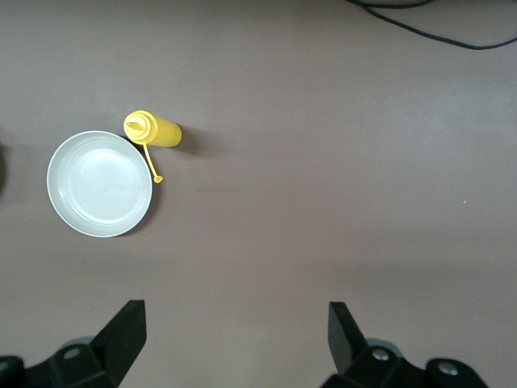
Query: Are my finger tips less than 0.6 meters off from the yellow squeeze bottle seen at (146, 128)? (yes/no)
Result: yes
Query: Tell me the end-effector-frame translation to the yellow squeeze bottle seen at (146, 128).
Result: 0.145 meters left, 0.120 meters up and 0.287 meters forward
